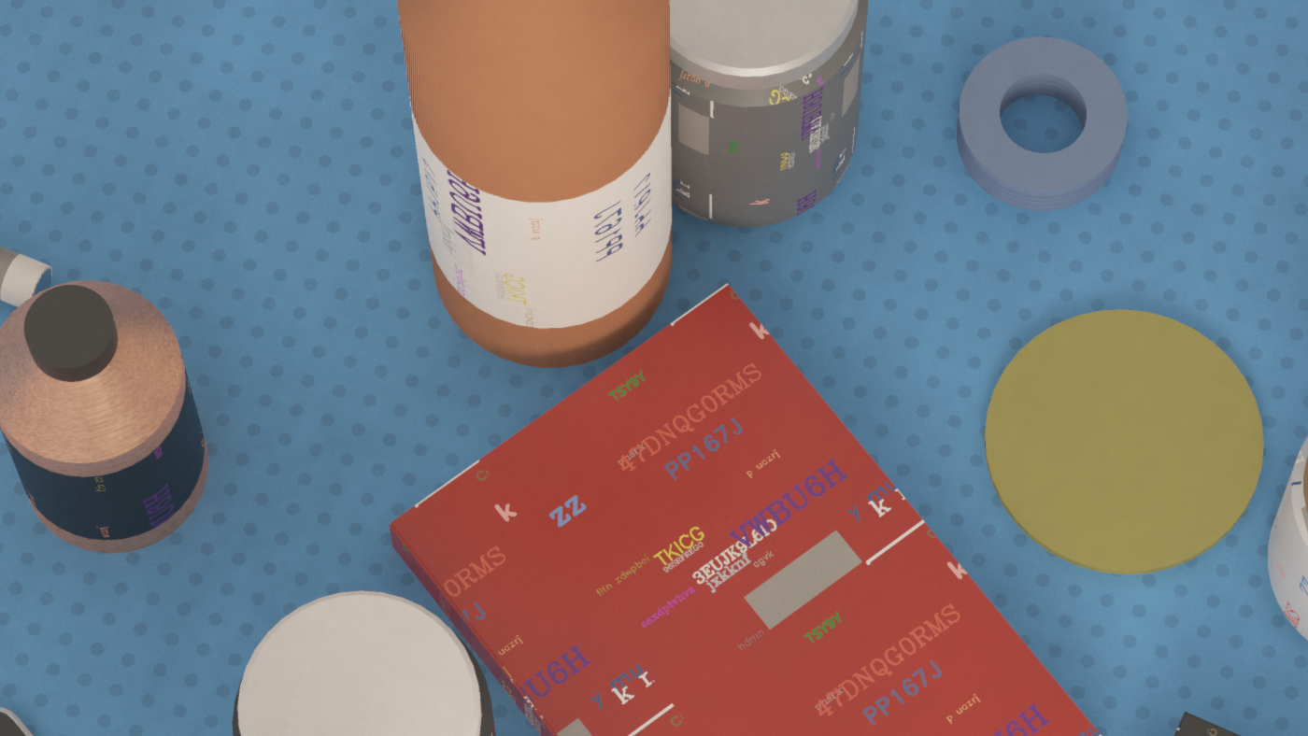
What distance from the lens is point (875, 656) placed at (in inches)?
64.92

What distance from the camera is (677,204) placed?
68.07 inches

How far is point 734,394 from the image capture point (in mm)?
1684

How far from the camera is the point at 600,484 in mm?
1672

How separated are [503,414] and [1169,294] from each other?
0.247 meters

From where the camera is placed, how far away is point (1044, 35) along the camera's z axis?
1.761 m

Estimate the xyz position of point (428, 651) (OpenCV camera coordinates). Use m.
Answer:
(-0.074, 0.093, 1.553)

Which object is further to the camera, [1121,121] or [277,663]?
[1121,121]

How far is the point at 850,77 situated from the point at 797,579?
17.8 centimetres

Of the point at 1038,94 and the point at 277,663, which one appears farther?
the point at 1038,94

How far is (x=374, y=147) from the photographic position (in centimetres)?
174.7

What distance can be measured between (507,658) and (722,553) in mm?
85

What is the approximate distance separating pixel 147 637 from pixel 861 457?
10.33 inches

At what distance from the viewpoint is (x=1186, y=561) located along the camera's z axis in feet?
5.533

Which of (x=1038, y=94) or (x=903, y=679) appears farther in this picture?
(x=1038, y=94)

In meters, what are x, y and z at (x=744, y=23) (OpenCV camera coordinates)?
(0.031, -0.118, 1.616)

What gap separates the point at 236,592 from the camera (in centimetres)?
168.5

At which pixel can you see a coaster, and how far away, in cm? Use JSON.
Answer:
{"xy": [1123, 442], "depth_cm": 169.9}
